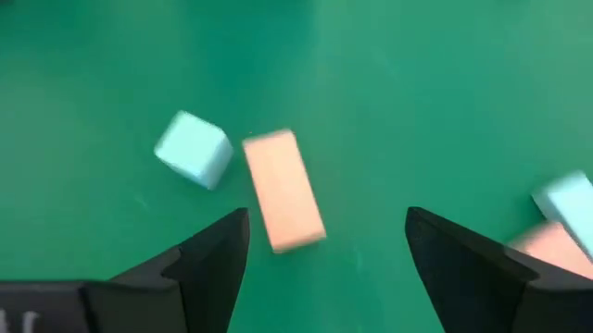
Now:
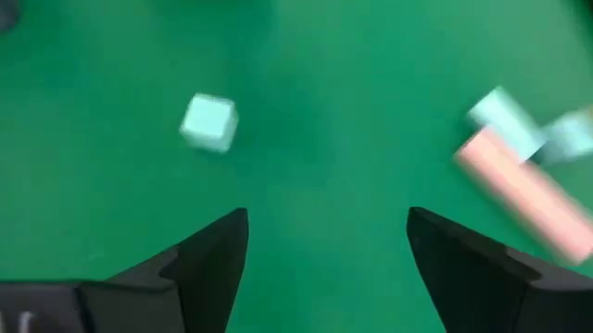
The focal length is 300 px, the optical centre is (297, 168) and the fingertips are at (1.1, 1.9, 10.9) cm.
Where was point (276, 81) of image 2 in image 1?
[287, 114]
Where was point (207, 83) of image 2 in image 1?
[199, 102]
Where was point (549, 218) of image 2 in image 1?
out of view
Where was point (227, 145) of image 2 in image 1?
[212, 181]
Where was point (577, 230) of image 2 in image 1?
out of view
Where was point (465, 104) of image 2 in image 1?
[530, 181]
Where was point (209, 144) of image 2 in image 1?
[190, 176]
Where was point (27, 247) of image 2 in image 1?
out of view
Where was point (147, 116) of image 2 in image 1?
[124, 127]
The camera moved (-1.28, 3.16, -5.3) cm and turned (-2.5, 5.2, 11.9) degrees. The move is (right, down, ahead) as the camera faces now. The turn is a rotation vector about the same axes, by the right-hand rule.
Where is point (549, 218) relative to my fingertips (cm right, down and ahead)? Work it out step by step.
In image 1: out of view, so can't triangulate
Estimated depth ≈ 23.7 cm
Right of the camera ≈ 20.2 cm
Down from the camera ≈ 4.0 cm
From the fingertips = (right, down, depth) - fingertips = (20.2, 4.0, 23.7) - (1.1, 1.9, 10.9) = (19.1, 2.1, 12.8) cm
If I closed now, would that point be between the fingertips? no
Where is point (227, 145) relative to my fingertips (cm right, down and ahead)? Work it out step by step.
In image 1: (212, 181)
Lens distortion: small
Without the rotation = (212, 181) rotated by (2.5, -5.2, -11.9) degrees = (185, 189)
Shift in y = 189 - 145 = 44 px
Pixels from centre = 189 - 168 = 21 px
Depth = (focal length × move down - pixels from centre × move ahead) / shift = (300 × 3.16 - 21 × (-5.3)) / 44 = (948 - (-111.3)) / 44 = 1059.3 / 44 = 24.1 cm
Right of the camera = (x - centre x) × depth / focal length = (227 - 297) × 24.1 / 300 = -5.6 cm
Down from the camera = (y - centre y) × depth / focal length = (145 - 168) × 24.1 / 300 = -1.8 cm
From the fingertips = (right, down, depth) - fingertips = (-5.6, -1.8, 24.1) - (1.1, 1.9, 10.9) = (-6.7, -3.7, 13.2) cm
If I closed now, would that point be between the fingertips? no
